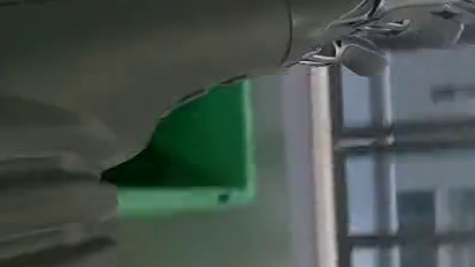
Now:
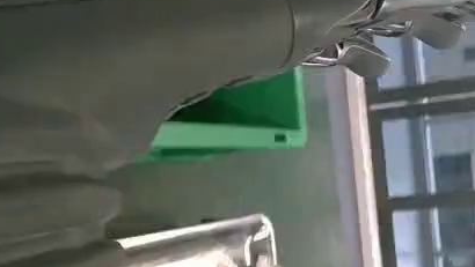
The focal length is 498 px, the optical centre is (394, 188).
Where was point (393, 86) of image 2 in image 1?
[358, 125]
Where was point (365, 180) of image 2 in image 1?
[326, 216]
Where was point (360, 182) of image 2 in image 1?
[322, 215]
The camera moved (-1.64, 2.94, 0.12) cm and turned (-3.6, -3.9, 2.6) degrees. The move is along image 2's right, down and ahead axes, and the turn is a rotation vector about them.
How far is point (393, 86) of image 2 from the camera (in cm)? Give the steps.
In image 1: (358, 125)
Lens distortion: small
Without the rotation = (358, 125) rotated by (3.6, 3.9, -2.6) degrees = (388, 94)
Shift in y = 94 - 86 = 8 px, too small to triangulate
Depth ≈ 303.4 cm
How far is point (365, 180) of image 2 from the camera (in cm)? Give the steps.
In image 1: (326, 216)
Lens distortion: small
Without the rotation = (326, 216) rotated by (3.6, 3.9, -2.6) degrees = (361, 187)
Shift in y = 187 - 180 = 7 px, too small to triangulate
Depth ≈ 314.1 cm
